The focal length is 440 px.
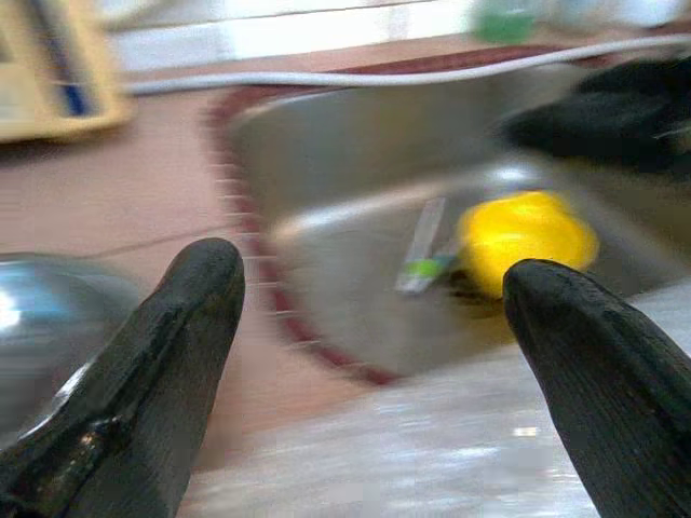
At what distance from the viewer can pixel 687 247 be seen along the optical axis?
0.395 m

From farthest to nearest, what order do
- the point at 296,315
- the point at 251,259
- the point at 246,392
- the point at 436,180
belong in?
the point at 436,180, the point at 251,259, the point at 296,315, the point at 246,392

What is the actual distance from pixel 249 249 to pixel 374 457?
0.141 meters

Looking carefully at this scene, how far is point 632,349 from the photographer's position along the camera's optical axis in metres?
0.068

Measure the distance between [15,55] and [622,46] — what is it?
0.510 metres

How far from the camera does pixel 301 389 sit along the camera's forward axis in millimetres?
164

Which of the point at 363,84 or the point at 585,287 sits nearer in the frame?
the point at 585,287

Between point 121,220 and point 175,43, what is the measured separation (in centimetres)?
23.4

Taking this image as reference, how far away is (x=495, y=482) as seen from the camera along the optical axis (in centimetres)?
10.1

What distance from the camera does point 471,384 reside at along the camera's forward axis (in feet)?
0.384

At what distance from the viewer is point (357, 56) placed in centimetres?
43.7

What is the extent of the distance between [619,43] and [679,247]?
21.4 centimetres

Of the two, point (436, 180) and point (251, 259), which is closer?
point (251, 259)

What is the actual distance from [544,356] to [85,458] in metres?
0.080

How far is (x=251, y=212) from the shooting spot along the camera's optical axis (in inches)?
9.71

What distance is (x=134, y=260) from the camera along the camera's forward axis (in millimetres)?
216

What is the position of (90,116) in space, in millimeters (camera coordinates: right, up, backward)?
(-155, 86, -260)

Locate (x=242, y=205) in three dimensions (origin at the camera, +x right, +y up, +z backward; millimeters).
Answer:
(-61, 30, -250)

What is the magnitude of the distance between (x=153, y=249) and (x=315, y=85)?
0.235 meters

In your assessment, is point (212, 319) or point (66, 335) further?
point (66, 335)

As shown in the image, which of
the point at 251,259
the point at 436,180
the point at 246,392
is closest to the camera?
the point at 246,392

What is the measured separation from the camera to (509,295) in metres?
0.101

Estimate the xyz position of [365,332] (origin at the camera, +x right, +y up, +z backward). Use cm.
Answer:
(1.5, -6.5, -37.6)
